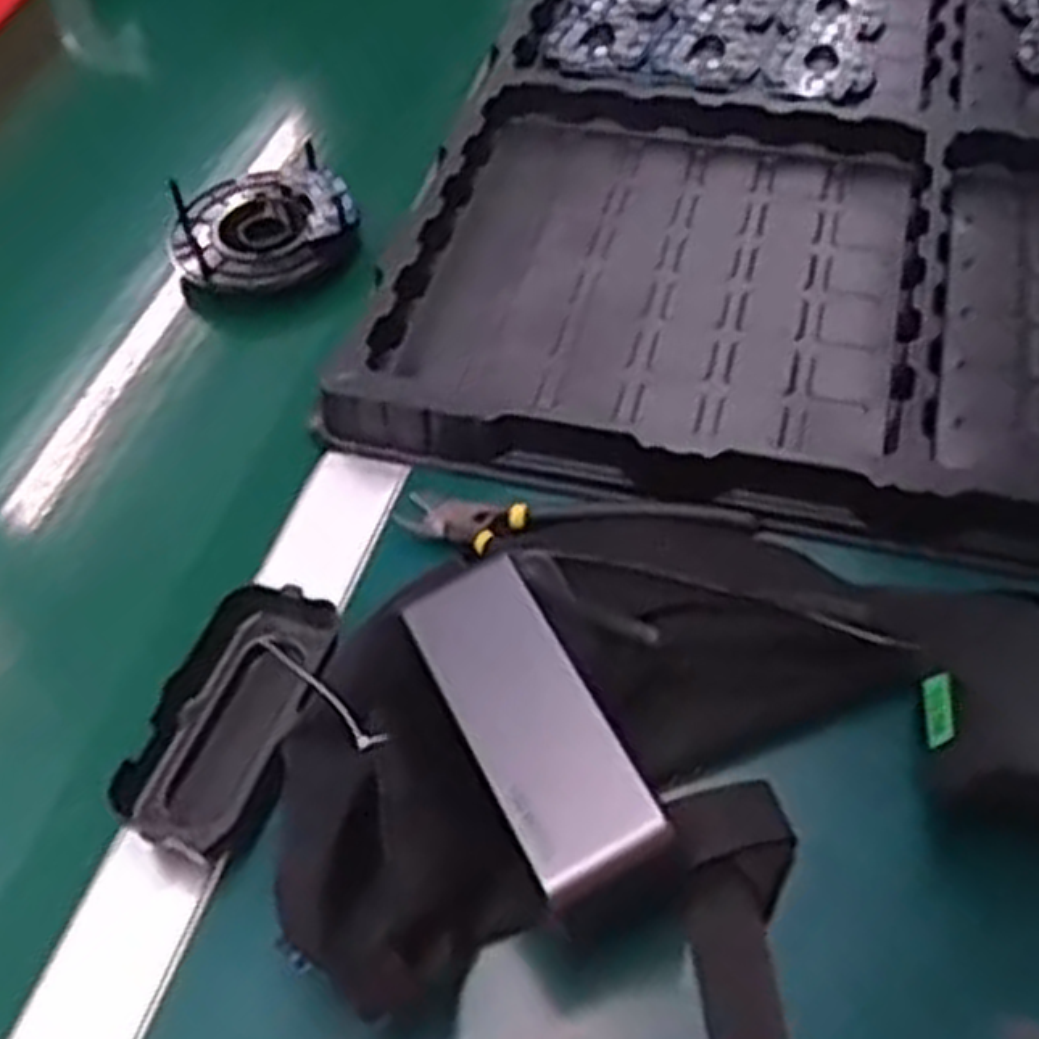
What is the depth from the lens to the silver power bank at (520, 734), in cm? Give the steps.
Opposite edges: (459, 575), (616, 882)
Physical span parallel to the image plane ≈ 11.7 cm
Span in pixels = √((616 − 459)² + (882 − 575)²) = 345 px
Focal length ≈ 1270 px
Distance from the camera = focal length × physical span / span in pixels = 1270 × 11.7 / 345 = 43.1 cm
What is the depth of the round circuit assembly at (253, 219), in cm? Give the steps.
Opposite edges: (170, 259), (356, 203)
Physical span parallel to the image plane ≈ 10.8 cm
Span in pixels = √((356 − 170)² + (259 − 203)²) = 194 px
Distance from the camera = focal length × physical span / span in pixels = 1270 × 10.8 / 194 = 70.7 cm
